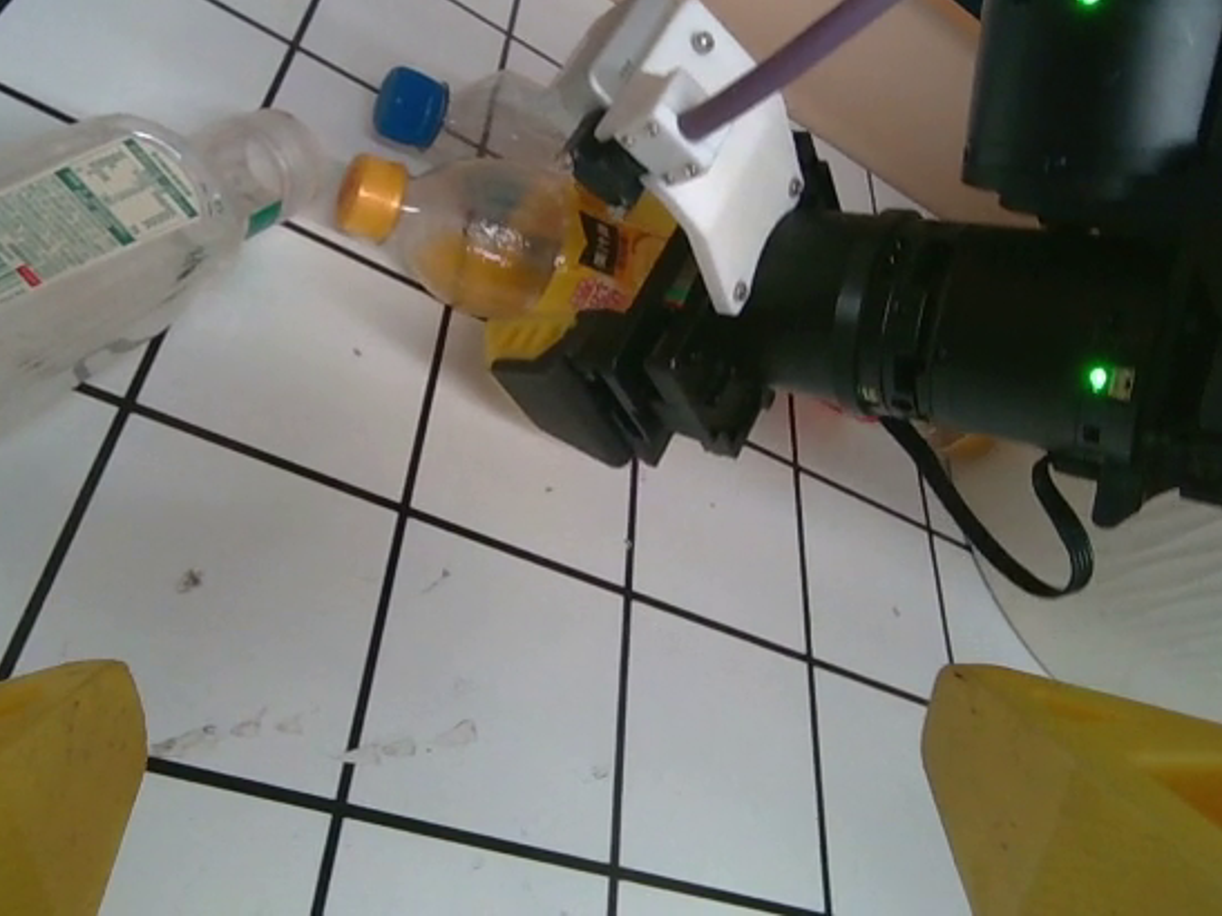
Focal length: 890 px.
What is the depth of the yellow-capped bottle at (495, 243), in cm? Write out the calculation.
Physical span ≈ 5.6 cm
Opposite edges: (483, 315), (510, 163)
Apparent span = sqrt((510 - 483)^2 + (315 - 163)^2) = 154 px
Distance from the camera = focal length * physical span / apparent span = 890 * 5.6 / 154 = 32.4 cm
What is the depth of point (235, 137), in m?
0.330
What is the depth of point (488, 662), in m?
0.307
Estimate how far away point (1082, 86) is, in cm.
19.1
